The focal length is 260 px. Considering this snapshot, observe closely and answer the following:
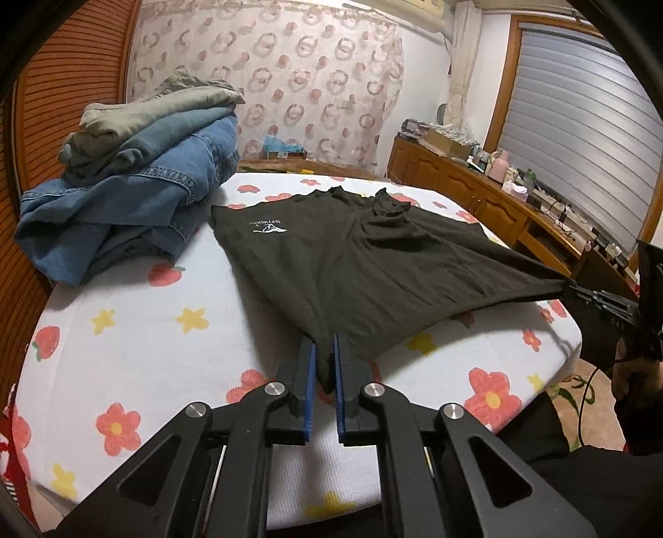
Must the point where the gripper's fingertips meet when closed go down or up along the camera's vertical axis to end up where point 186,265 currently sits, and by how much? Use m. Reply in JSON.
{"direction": "up", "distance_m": 0.047}

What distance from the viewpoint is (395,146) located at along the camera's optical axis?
2.032m

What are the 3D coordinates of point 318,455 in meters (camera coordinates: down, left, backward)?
(0.094, 0.004, -0.113)

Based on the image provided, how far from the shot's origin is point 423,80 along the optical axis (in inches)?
65.03

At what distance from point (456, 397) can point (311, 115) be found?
2.113 meters

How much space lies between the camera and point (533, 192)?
1.221 m

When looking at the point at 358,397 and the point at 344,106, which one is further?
the point at 344,106

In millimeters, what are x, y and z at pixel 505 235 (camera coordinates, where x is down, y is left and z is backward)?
(-245, -1015, -1180)

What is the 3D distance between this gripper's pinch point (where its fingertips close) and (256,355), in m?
0.053

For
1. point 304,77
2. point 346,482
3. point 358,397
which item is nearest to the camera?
point 358,397

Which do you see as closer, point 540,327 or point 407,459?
point 407,459

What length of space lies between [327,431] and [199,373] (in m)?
0.083

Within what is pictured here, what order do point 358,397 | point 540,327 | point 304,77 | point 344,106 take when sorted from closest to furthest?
point 358,397, point 540,327, point 304,77, point 344,106

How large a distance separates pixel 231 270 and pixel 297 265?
0.059 metres

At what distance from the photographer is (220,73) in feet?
4.298

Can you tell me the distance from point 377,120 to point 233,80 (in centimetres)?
121.1

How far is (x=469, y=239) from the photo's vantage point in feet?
1.030

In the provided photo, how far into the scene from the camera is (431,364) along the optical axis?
6.82 inches

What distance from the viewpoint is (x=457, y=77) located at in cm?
144.9

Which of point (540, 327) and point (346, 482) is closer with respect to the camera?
point (346, 482)

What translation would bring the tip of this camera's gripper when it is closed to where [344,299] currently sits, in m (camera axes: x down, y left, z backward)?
(-0.019, -0.016, -0.071)

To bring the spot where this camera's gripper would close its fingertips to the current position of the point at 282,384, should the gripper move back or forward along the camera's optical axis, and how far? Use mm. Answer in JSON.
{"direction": "back", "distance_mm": 51}

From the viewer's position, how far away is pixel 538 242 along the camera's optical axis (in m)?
0.984

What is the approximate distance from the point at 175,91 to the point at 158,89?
0.083ft

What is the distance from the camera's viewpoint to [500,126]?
1.382 metres

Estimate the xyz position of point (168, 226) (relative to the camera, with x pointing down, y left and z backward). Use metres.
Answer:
(-0.045, 0.135, -0.188)

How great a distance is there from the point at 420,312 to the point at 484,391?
8.7 centimetres
